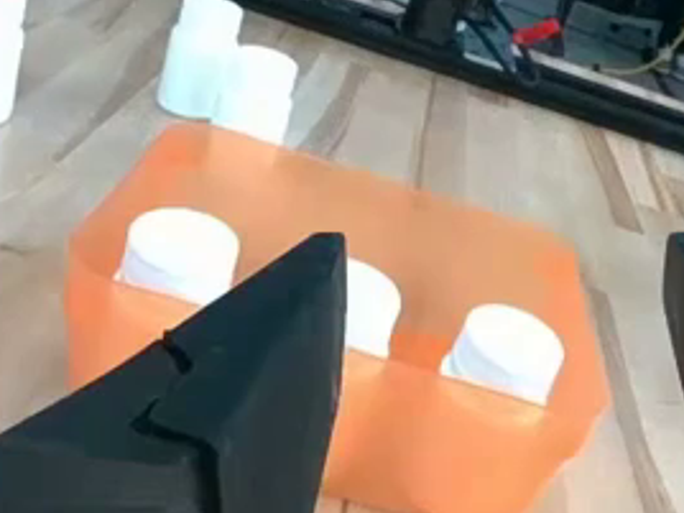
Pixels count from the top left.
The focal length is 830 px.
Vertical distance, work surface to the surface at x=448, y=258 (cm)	4
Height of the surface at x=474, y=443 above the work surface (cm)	5
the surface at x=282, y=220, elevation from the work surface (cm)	3
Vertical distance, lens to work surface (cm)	23
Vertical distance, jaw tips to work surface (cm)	18
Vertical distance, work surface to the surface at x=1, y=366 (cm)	0
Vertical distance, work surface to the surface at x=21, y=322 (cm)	0
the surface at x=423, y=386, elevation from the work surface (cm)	6
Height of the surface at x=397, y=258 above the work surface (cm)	3
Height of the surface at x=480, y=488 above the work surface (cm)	3
